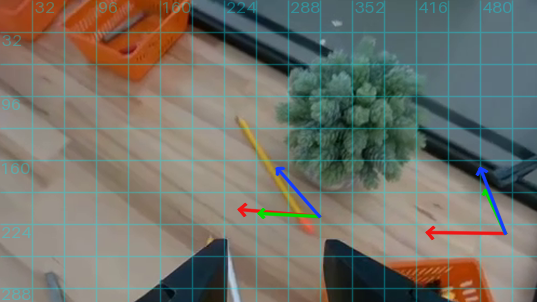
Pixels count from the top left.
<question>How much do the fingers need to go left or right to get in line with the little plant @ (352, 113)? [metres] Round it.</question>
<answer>0.08 m to the right, roughly.</answer>
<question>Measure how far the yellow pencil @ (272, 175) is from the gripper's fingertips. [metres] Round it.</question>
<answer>My estimate: 0.31 m.</answer>
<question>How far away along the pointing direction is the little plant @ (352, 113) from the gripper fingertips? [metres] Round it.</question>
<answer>About 0.22 m along the axis.</answer>
